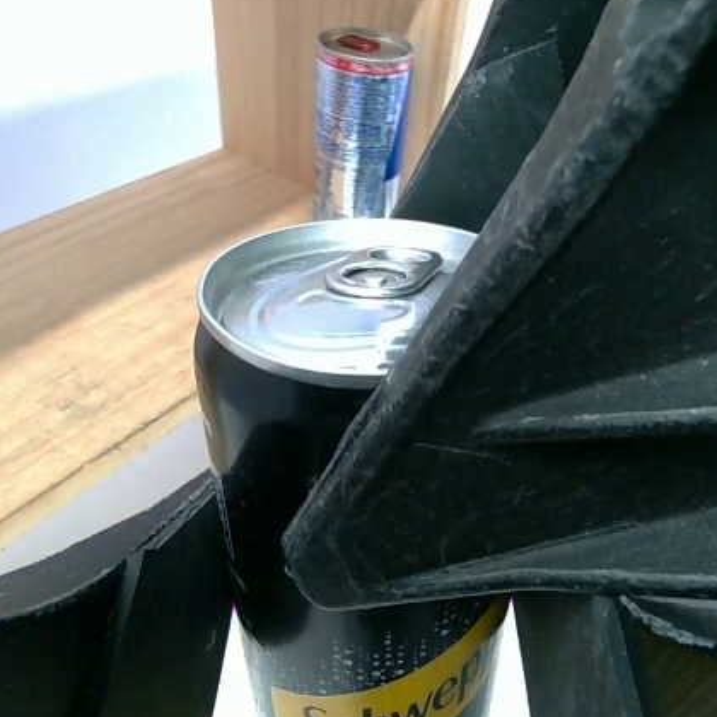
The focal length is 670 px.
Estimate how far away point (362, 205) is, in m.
0.40
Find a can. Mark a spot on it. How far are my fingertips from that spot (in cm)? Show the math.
Where the fingertips would meet: at (379, 481), depth ≈ 14.9 cm
Can: at (364, 65), depth ≈ 34.5 cm
Ahead = object depth - fingertip depth = 34.5 - 14.9 = 19.6 cm
Right of the fingertips ≈ -1.5 cm
Down from the fingertips ≈ -19.3 cm
Total distance = sqrt(ahead^2 + right^2 + down^2) = sqrt(19.6^2 + (-1.5)^2 + (-19.3)^2) = 27.5 cm
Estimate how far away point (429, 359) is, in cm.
6.6
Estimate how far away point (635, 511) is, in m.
0.07
